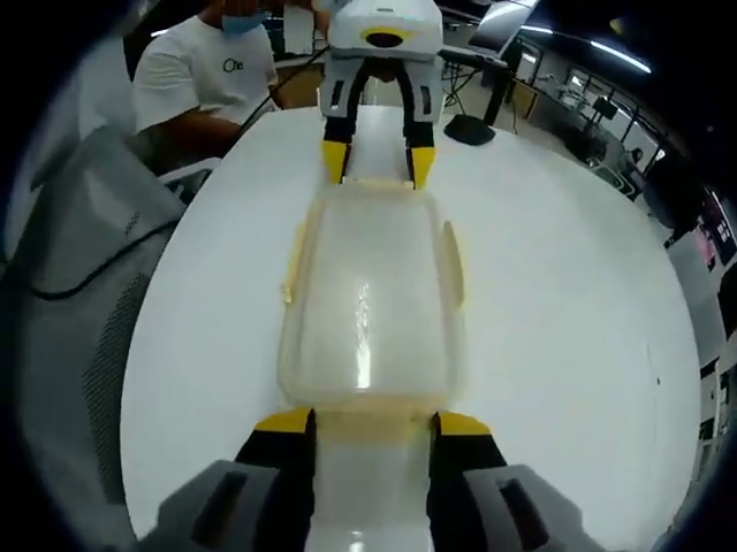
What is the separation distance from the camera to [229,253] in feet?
0.567

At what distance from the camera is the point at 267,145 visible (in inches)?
10.19

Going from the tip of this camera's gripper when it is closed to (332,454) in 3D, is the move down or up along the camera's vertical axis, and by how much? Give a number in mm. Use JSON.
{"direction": "down", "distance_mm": 35}

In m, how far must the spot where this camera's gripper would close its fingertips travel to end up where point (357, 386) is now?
0.018

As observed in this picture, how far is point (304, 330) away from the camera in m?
0.146

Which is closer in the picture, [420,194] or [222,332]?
[222,332]

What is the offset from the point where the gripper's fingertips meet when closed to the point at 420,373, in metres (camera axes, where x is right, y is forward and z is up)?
(0.019, 0.010, 0.007)

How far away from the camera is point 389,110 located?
335mm

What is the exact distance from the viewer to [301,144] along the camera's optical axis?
25.8 cm

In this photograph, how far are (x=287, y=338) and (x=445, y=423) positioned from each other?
4.06 inches

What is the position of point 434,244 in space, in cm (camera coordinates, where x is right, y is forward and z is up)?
(5.2, 18.6, 3.9)

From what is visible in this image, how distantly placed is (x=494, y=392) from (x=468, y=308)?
6.2 cm

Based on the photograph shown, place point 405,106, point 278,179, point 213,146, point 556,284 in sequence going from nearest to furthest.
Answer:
1. point 405,106
2. point 556,284
3. point 278,179
4. point 213,146

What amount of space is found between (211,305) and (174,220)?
14.3cm

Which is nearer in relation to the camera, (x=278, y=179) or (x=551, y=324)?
(x=551, y=324)

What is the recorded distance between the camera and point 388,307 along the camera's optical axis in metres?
0.157

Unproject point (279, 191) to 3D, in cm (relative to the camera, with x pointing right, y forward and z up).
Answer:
(-8.8, 21.0, 9.9)

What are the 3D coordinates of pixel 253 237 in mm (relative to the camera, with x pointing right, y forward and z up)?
(-96, 181, 46)

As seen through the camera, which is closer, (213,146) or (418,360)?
(418,360)

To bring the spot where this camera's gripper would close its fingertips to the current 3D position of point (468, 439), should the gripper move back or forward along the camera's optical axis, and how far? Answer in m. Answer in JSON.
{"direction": "back", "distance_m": 0.053}

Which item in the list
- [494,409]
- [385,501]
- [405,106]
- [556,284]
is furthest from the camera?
[556,284]

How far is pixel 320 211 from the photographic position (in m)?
0.197

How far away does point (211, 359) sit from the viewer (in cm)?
13.3

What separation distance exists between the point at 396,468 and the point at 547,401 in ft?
0.388

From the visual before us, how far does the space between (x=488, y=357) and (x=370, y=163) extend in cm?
22.1

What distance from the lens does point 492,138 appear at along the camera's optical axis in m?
0.298

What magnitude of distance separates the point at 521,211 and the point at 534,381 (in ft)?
0.612
